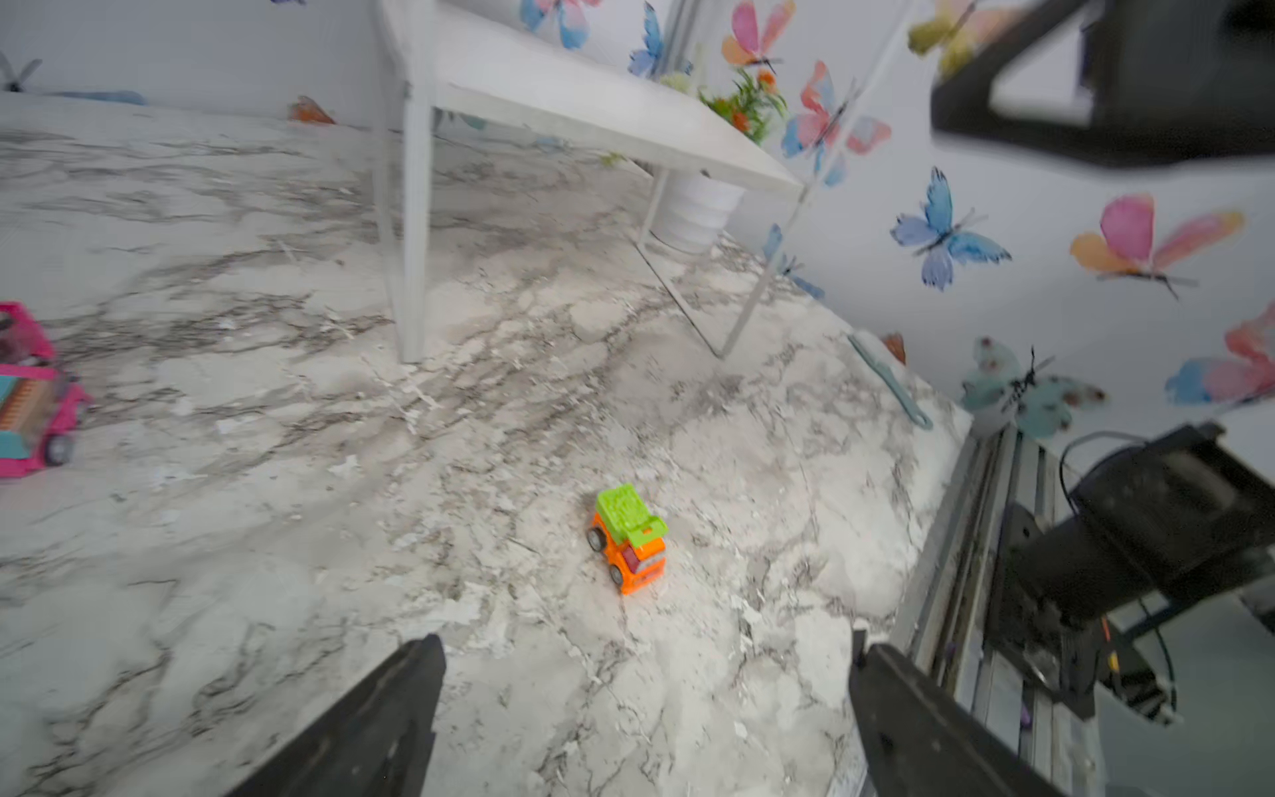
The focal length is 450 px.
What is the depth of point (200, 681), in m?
0.165
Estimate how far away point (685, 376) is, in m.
0.415
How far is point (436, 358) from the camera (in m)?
0.316
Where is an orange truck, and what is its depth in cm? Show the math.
Location: (626, 532)
Opposite edges: (602, 553), (658, 516)
Apparent span = √((658 - 602)² + (553 - 516)²) = 67 px
Actual span ≈ 3.5 cm
Depth = focal length · actual span / apparent span = 450 · 3.5 / 67 = 23.5 cm
